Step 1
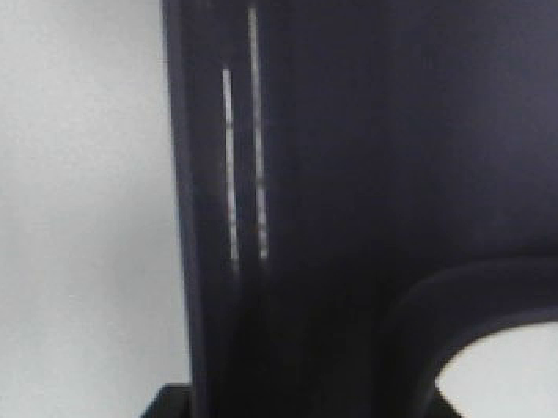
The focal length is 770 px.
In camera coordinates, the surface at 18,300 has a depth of 181mm.
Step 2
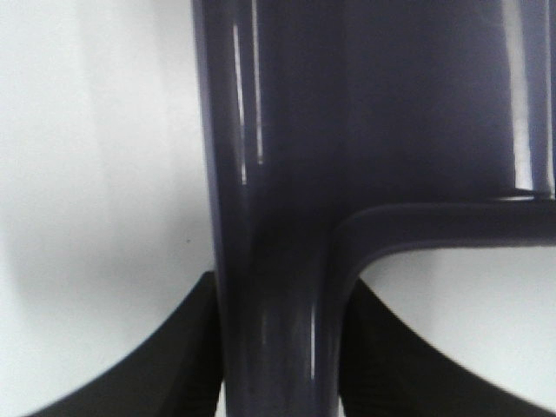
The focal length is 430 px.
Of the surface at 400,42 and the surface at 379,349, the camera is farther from the surface at 400,42.
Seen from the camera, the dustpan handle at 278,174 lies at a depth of 117mm.
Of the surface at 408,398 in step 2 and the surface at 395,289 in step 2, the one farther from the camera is the surface at 395,289 in step 2.
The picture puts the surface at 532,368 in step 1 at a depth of 200mm.
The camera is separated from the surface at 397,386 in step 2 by 67mm.
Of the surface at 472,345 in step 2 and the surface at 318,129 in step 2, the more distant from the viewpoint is the surface at 472,345 in step 2.
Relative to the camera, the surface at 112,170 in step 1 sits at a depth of 178mm.
